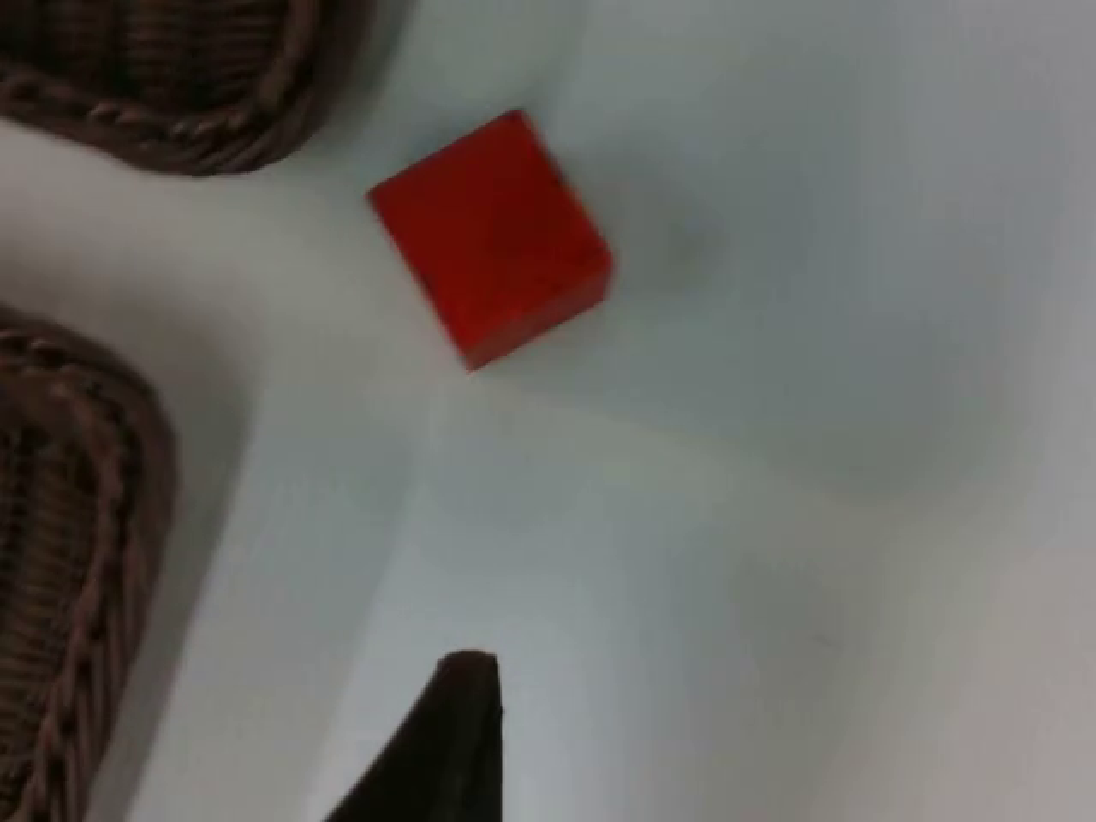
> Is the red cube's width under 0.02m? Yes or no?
no
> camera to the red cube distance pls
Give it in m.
Roughly 0.276m from the viewpoint.
